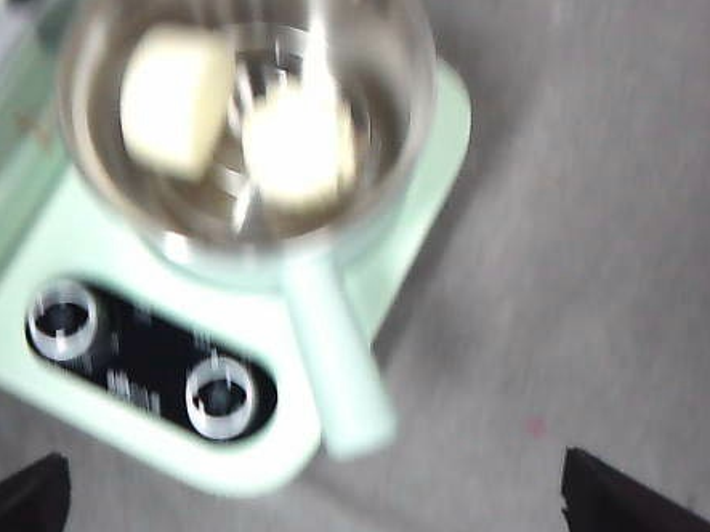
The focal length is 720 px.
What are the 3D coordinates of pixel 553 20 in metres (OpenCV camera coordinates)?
(0.122, -0.152, 0.465)

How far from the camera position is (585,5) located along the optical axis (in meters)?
0.468

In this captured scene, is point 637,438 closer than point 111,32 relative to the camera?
No

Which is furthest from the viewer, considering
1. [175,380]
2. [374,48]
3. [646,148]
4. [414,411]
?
[646,148]

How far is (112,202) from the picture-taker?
11.07 inches

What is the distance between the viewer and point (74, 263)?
1.188ft

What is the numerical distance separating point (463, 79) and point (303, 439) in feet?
0.800

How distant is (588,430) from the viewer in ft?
1.333

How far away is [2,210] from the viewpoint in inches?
13.49

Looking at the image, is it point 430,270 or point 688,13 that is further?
point 688,13

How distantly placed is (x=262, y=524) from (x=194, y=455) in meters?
0.073

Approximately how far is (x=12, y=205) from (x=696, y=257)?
0.374m

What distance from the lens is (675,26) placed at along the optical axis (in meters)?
0.466

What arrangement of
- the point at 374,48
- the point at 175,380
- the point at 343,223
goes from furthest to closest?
1. the point at 175,380
2. the point at 374,48
3. the point at 343,223

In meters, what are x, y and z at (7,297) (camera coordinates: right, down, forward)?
(-0.175, 0.016, 0.356)

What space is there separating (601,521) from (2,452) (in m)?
0.373

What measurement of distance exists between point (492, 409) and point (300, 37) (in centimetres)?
22.4

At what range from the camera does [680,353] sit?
418mm

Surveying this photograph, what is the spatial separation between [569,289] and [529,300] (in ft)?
0.079

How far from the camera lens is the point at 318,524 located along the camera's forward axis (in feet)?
1.273

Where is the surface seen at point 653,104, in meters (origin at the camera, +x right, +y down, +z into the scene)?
(0.179, -0.096, 0.453)

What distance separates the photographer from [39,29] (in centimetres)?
32.0

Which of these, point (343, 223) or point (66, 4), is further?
point (66, 4)
